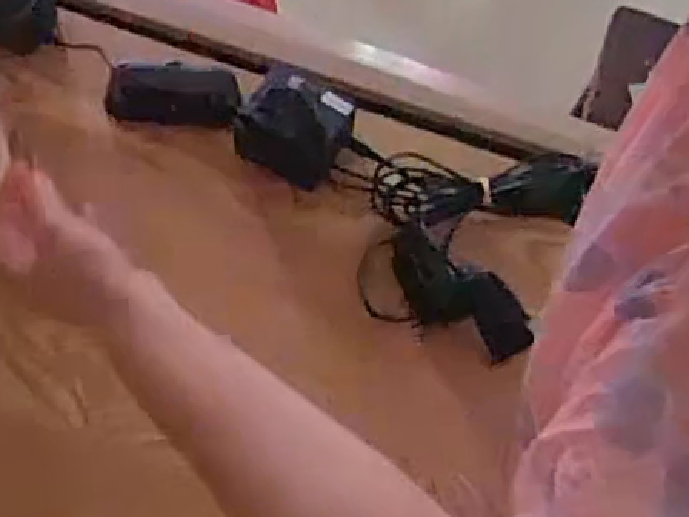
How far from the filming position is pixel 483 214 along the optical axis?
2.396 feet

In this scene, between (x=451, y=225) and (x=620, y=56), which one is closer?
(x=451, y=225)

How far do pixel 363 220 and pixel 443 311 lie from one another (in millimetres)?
95

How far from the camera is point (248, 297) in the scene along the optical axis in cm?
70.1

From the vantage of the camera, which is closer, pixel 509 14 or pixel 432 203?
pixel 432 203

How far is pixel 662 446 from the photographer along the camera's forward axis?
29.7 cm

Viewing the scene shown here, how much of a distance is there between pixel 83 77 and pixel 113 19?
2.88 inches

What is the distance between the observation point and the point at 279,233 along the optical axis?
71.6 cm

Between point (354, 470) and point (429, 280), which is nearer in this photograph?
point (354, 470)

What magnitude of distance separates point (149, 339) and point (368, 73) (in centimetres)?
40.8

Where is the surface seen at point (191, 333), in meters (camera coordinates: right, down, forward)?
(-0.084, 0.041, 0.499)

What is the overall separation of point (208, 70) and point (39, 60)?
137 millimetres

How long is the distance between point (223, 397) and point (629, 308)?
222 mm

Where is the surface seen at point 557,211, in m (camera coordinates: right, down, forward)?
(0.170, -0.038, 0.736)

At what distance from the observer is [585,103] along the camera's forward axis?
50.41 inches

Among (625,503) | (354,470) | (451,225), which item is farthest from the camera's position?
(451,225)

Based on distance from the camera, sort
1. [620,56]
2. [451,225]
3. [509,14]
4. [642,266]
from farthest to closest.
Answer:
[509,14], [620,56], [451,225], [642,266]

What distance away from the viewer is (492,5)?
5.390ft

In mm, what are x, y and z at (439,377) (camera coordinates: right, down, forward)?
(71, 90, 690)

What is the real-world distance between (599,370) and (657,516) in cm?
9.5

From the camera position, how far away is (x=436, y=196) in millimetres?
732

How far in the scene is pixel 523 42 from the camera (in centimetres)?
164.9

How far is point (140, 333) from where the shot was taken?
498 millimetres
